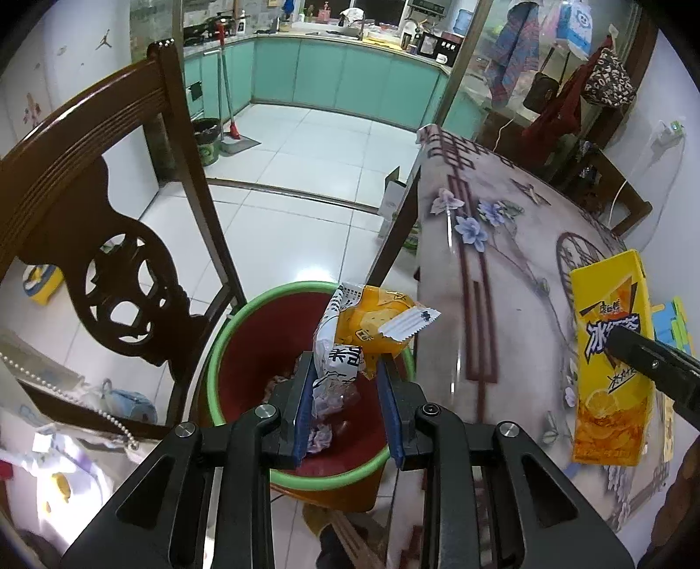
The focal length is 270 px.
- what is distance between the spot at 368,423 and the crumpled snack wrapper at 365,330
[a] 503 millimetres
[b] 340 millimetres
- b
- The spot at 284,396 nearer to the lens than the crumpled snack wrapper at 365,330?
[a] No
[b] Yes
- b
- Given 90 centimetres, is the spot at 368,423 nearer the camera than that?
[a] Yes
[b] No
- a
